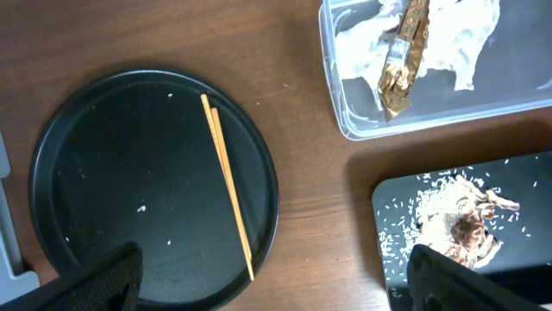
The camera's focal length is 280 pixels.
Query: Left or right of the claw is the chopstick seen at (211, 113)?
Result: Left
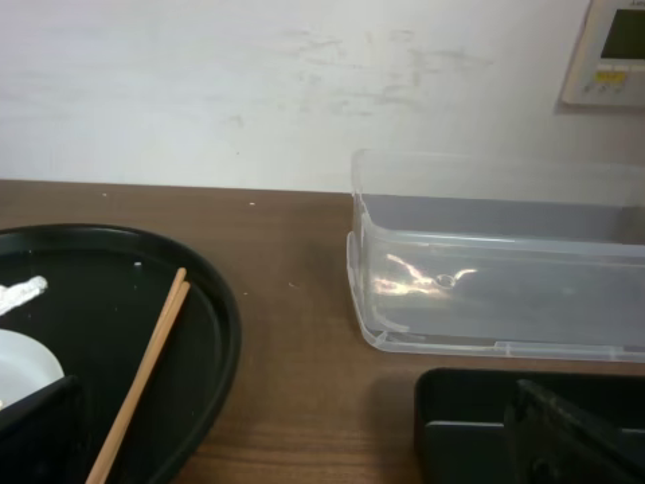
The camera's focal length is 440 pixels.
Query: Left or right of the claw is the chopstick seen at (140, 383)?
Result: Left
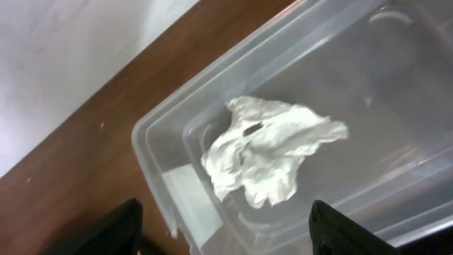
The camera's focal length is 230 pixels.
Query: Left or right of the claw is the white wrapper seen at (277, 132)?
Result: Right
